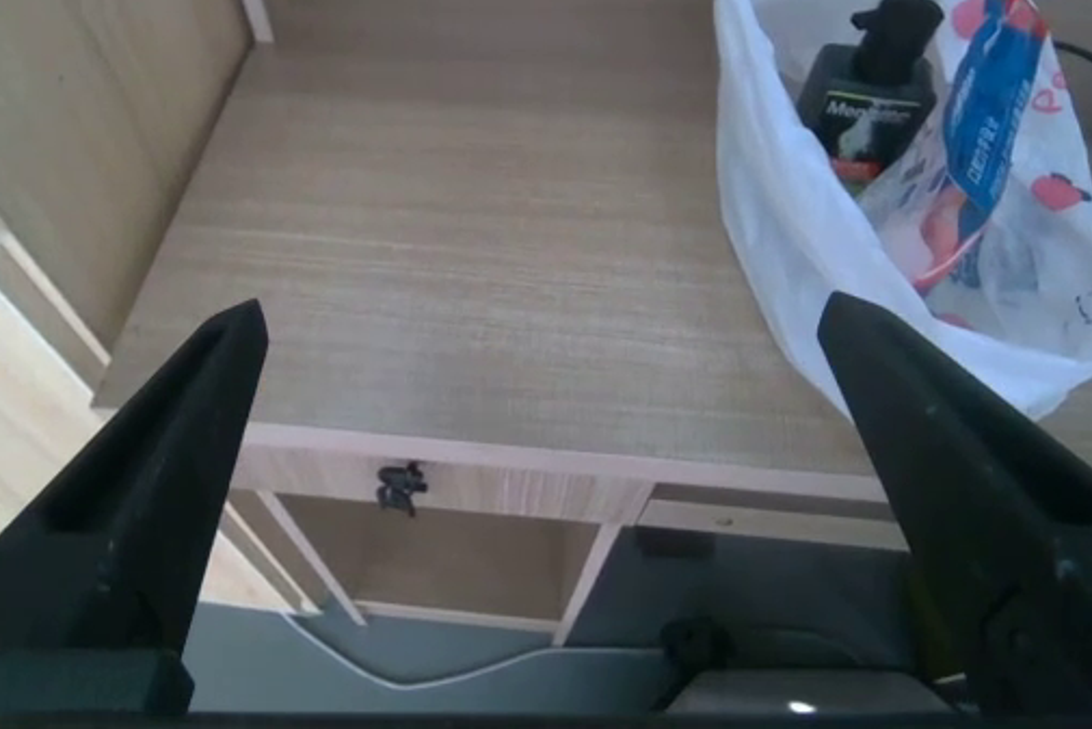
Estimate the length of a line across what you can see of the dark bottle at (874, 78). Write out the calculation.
Actual size ~ 6.0 cm
Endpoints: (840, 44), (919, 123)
Size in pixels = sqrt((919 - 840)**2 + (123 - 44)**2) = 112 px
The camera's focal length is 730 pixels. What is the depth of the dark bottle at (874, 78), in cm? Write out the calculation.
Distance from the camera = focal length * actual size / size in pixels = 730 * 6.0 / 112 = 39.1 cm
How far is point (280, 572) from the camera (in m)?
0.819
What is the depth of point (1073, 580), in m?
0.074
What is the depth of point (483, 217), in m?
0.453
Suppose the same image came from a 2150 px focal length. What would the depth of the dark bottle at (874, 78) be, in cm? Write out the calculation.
Distance from the camera = focal length * actual size / size in pixels = 2150 * 6.0 / 112 = 115.2 cm
